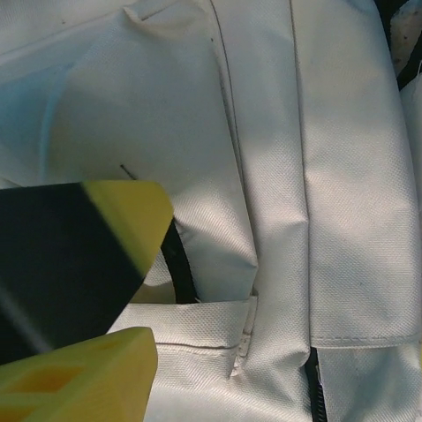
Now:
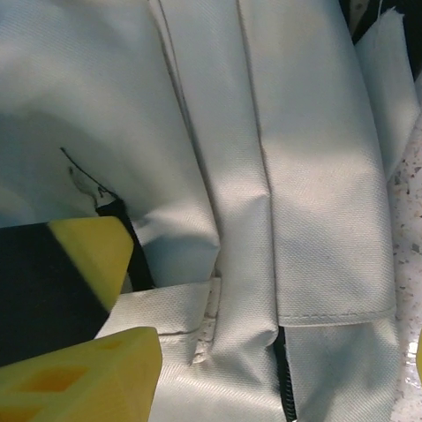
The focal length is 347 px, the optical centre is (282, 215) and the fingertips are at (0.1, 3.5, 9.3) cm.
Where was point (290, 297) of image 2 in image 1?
[323, 320]
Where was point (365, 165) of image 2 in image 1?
[402, 201]
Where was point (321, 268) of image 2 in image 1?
[354, 293]
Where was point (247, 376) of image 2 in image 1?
[279, 393]
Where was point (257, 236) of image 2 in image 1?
[294, 259]
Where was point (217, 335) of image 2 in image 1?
[251, 351]
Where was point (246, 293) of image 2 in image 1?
[282, 313]
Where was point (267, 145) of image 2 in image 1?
[310, 175]
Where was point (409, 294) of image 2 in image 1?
out of view
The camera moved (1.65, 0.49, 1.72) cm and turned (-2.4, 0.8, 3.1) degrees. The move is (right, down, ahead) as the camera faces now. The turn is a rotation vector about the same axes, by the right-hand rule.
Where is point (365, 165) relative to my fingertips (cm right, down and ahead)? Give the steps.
Match in image 1: (402, 201)
Lens distortion: small
Corrected for the turn = (402, 201) rotated by (2.4, -0.8, -3.1) degrees = (396, 180)
Shift in x = 396 − 365 = 31 px
Pixels from centre = 396 − 282 = 114 px
Depth = (focal length × move right − pixels from centre × move ahead) / shift = (347 × 1.65 − 114 × 1.72) / 31 = (572.55 − 196.08) / 31 = 376.47 / 31 = 12.1 cm
Right of the camera = (x − centre x) × depth / focal length = (365 − 282) × 12.1 / 347 = 2.9 cm
Down from the camera = (y − centre y) × depth / focal length = (165 − 215) × 12.1 / 347 = -1.7 cm
Offset = (right, down, depth) − fingertips = (2.9, -1.7, 12.1) − (0.1, 3.5, 9.3) = (2.8, -5.2, 2.8) cm
Between the fingers? no
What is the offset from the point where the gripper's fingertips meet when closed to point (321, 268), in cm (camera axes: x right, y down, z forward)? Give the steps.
Match in image 1: (354, 293)
Lens distortion: small
Corrected for the turn = (354, 293) rotated by (2.4, -0.8, -3.1) degrees = (352, 274)
Shift in x = 352 − 321 = 31 px
Pixels from centre = 352 − 282 = 70 px
Depth = (focal length × move right − pixels from centre × move ahead) / shift = (347 × 1.65 − 70 × 1.72) / 31 = (572.55 − 120.4) / 31 = 452.15 / 31 = 14.6 cm
Right of the camera = (x − centre x) × depth / focal length = (321 − 282) × 14.6 / 347 = 1.6 cm
Down from the camera = (y − centre y) × depth / focal length = (268 − 215) × 14.6 / 347 = 2.2 cm
Offset = (right, down, depth) − fingertips = (1.6, 2.2, 14.6) − (0.1, 3.5, 9.3) = (1.5, -1.3, 5.3) cm
Between the fingers? no
